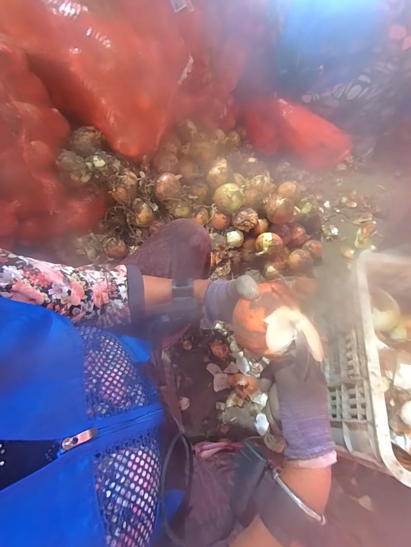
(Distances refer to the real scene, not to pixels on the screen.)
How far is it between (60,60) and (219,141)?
0.460 metres

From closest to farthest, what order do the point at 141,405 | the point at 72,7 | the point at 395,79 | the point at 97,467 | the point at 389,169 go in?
the point at 97,467 → the point at 141,405 → the point at 72,7 → the point at 395,79 → the point at 389,169

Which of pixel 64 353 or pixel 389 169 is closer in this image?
pixel 64 353

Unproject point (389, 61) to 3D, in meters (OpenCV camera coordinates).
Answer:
(0.754, -0.874, 0.983)

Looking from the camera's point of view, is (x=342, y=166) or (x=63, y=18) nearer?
(x=63, y=18)

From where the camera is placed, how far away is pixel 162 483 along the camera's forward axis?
0.908 feet

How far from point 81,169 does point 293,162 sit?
1.042 metres

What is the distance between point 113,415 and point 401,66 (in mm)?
1576

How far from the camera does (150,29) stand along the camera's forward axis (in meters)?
0.615

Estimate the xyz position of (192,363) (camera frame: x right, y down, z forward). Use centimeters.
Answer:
(-4.1, 28.8, 76.2)

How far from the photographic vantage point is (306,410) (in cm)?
26.9

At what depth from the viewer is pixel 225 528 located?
288 mm

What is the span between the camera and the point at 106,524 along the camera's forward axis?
7.81 inches

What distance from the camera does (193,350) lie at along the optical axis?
0.781 metres

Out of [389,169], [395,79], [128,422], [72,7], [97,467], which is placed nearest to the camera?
[97,467]

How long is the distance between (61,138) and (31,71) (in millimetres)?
154

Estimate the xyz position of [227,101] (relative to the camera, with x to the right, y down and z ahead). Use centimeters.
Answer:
(10.4, -80.3, 111.6)

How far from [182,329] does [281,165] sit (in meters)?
0.991

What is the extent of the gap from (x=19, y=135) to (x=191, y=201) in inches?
18.08

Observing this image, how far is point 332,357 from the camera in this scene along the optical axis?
53.3 cm

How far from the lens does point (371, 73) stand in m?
1.007

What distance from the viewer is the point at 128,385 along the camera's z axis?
0.976 ft

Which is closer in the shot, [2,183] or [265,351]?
[265,351]
